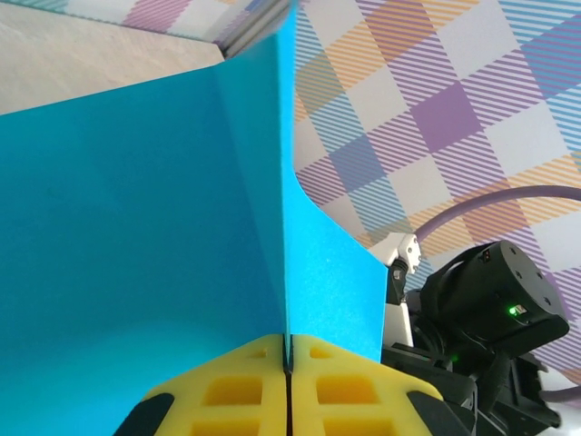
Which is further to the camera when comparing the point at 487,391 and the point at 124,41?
the point at 124,41

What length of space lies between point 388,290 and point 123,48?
1.667 feet

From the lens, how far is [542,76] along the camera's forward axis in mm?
524

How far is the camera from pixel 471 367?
25.4cm

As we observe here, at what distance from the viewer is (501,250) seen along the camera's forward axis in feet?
0.764

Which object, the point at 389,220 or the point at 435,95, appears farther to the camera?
the point at 389,220

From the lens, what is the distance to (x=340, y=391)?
69 mm

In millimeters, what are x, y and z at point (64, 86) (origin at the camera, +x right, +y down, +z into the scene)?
(-260, -156, 416)

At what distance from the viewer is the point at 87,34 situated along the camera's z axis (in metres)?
0.467

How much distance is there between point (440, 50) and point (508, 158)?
0.208 metres

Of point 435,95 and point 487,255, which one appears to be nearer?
point 487,255

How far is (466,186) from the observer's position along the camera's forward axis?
615 millimetres

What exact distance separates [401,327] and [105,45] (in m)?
0.514

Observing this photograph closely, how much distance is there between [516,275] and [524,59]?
1.530 feet

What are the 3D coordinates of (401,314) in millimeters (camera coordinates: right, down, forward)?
(69, 57, 211)

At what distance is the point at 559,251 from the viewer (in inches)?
22.35

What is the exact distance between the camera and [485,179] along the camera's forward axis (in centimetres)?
59.8

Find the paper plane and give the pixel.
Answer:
[137,227]
